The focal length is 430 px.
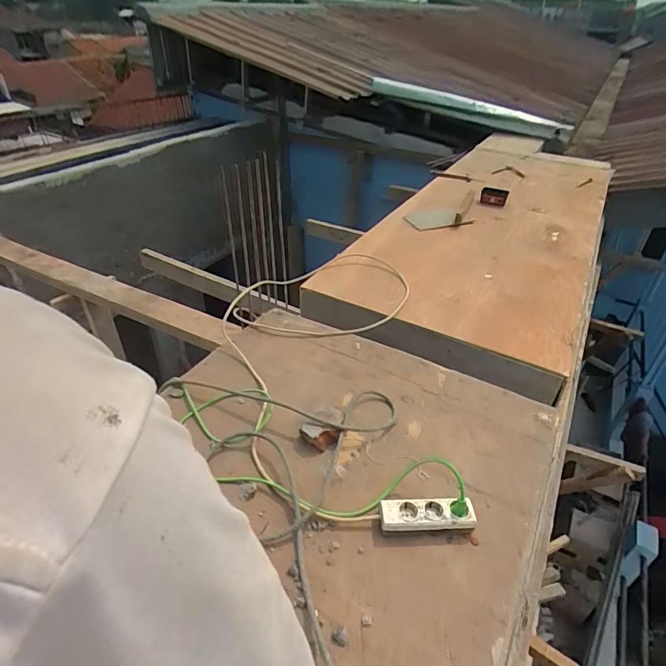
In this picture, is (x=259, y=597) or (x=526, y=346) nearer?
(x=259, y=597)

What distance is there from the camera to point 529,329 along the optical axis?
141.4 centimetres

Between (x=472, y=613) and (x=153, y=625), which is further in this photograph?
(x=472, y=613)

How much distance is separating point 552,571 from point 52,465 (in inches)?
106.07

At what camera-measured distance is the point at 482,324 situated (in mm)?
1443

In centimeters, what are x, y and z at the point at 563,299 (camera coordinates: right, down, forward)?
(80.9, -11.6, 152.4)

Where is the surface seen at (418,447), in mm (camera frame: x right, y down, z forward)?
(201, 271, 1029)

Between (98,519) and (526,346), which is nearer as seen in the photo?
(98,519)

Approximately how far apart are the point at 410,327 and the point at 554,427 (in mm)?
511

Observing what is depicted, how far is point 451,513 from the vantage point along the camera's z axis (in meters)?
0.867

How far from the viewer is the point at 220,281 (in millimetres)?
2365

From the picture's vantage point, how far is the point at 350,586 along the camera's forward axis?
0.793m

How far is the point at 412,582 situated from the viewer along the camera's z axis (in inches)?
31.35

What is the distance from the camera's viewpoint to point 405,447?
40.50 inches

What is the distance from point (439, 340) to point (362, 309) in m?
0.285

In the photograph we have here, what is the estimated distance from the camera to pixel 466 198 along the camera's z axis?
87.84 inches

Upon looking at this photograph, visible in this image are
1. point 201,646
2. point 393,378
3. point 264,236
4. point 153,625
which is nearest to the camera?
point 153,625

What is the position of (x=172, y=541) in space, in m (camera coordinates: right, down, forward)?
(-0.051, 0.066, 0.138)

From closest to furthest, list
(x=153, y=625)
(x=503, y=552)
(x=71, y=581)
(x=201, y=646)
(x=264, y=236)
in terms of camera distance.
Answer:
1. (x=71, y=581)
2. (x=153, y=625)
3. (x=201, y=646)
4. (x=503, y=552)
5. (x=264, y=236)

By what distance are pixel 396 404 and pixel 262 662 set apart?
979mm

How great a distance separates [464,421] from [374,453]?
0.842ft

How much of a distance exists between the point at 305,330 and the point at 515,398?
63.3 centimetres

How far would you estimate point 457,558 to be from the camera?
0.833 meters
